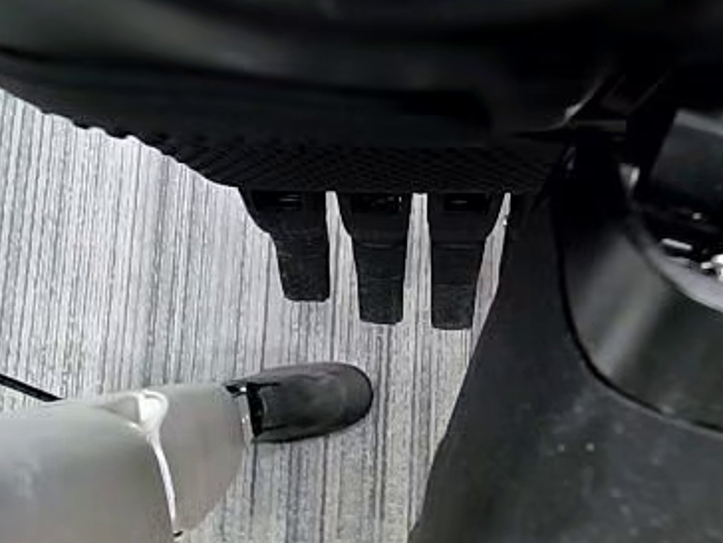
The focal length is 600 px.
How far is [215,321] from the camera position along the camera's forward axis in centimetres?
56.2

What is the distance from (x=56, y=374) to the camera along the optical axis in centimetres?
55.2

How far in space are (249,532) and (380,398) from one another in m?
0.160

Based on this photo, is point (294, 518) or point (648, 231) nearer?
point (648, 231)

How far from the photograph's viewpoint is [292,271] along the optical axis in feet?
0.579

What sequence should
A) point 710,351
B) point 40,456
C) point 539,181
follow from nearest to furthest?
point 710,351 → point 539,181 → point 40,456

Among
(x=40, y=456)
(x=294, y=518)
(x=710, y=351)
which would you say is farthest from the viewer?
(x=294, y=518)

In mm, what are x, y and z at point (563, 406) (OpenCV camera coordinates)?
(20, 13, 58)

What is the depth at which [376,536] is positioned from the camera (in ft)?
1.771

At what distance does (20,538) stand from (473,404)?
95 millimetres

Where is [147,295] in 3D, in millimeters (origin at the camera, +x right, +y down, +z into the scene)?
(-186, 22, 564)

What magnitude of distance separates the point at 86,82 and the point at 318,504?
52.6 cm

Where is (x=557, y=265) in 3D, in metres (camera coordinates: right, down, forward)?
(0.020, -0.001, 0.059)

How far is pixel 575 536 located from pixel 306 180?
0.216 ft

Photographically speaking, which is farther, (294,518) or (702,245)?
(294,518)

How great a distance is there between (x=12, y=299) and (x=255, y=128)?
0.568m

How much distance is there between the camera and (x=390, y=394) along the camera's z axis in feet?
1.826

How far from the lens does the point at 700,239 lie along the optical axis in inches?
2.25

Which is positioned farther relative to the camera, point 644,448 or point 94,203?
point 94,203

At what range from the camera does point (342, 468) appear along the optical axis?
547 mm

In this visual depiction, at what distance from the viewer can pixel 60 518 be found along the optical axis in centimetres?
13.3

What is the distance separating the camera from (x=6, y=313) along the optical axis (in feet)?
1.839

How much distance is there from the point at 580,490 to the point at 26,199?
2.007 feet
